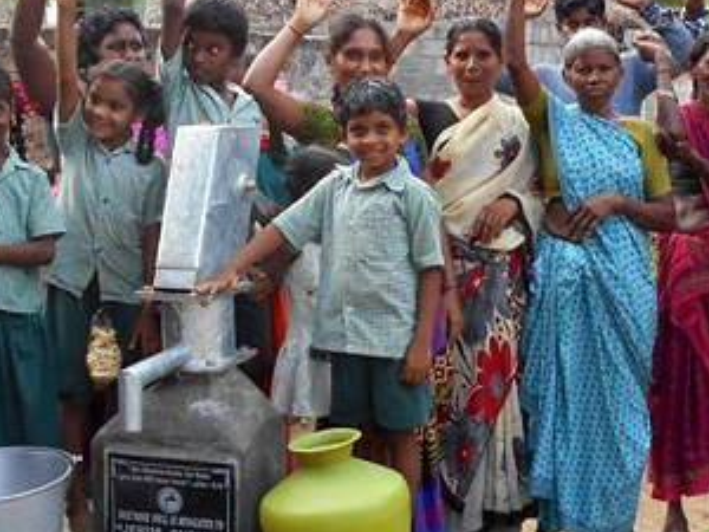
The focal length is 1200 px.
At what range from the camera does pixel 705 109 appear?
4.22 meters

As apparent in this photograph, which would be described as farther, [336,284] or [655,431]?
[655,431]

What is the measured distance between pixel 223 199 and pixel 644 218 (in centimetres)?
155

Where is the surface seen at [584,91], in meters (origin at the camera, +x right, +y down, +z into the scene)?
(0.78, -0.59, 4.00)

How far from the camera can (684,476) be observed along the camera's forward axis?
445cm

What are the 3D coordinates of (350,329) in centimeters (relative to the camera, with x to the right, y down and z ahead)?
(-1, 18, 342)

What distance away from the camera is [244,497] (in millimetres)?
3086

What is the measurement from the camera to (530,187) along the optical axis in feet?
13.3

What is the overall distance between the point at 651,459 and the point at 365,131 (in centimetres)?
204

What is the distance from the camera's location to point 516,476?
4147 mm

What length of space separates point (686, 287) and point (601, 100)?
0.78 metres

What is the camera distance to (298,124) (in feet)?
13.9

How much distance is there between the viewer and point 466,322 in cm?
397

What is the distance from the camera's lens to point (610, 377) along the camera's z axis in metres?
4.05

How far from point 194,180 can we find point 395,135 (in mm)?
597

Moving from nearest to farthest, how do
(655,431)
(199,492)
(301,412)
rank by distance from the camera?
1. (199,492)
2. (301,412)
3. (655,431)

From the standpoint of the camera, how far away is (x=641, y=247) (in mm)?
4091

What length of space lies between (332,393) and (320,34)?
7423 millimetres

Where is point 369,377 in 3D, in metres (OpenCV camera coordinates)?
(0.05, 0.32, 3.52)

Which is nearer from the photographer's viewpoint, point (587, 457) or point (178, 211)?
point (178, 211)

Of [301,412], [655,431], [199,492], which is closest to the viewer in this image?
[199,492]

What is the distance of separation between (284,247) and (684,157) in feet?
5.08
